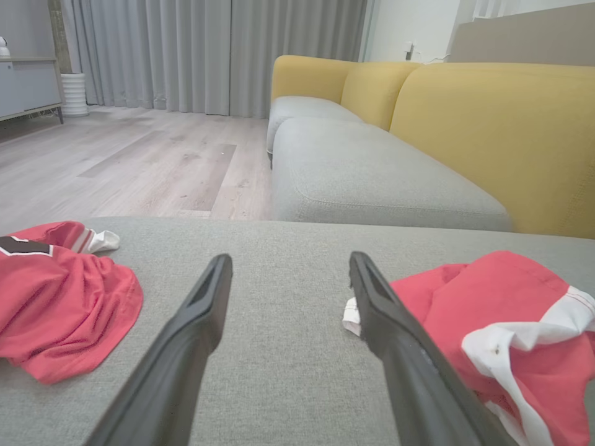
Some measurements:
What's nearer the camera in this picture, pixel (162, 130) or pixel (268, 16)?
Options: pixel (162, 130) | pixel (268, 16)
pixel (162, 130)
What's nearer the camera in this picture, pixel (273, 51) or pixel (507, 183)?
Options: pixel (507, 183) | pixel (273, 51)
pixel (507, 183)
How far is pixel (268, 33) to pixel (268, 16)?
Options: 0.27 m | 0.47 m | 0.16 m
0.16 m
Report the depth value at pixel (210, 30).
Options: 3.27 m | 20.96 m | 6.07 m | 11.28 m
3.27 m
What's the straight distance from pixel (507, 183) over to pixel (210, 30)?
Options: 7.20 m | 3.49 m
3.49 m
